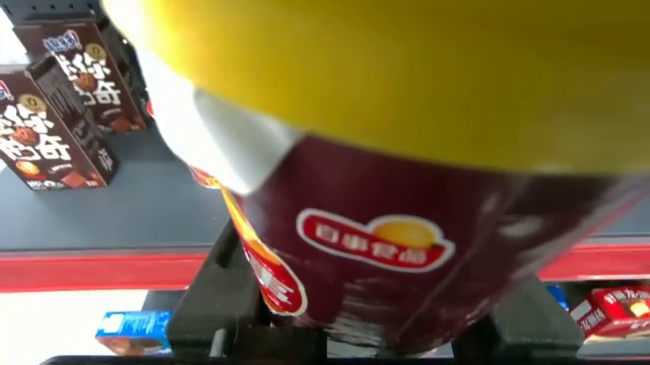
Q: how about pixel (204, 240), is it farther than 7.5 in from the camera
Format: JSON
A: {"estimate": true}
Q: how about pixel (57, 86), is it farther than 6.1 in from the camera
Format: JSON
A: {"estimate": true}
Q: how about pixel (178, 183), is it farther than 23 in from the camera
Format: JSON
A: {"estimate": false}
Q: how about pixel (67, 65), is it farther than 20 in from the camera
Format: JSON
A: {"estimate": false}
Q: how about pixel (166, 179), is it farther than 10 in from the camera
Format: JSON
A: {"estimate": true}
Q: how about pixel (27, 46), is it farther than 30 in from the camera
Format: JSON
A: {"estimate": false}
